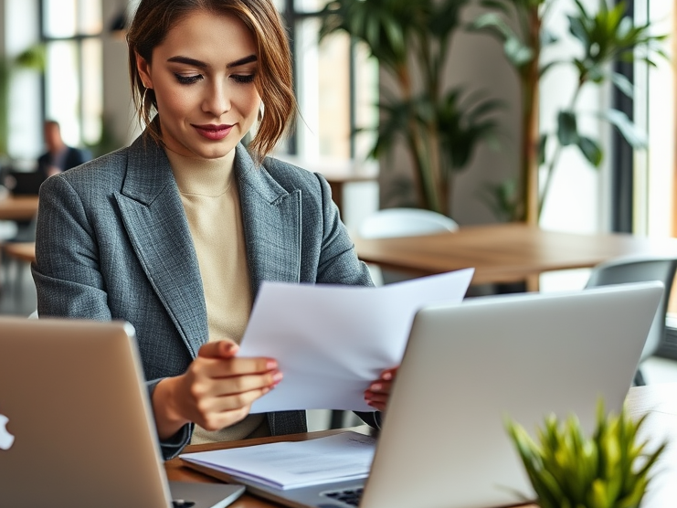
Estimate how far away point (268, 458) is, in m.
1.47
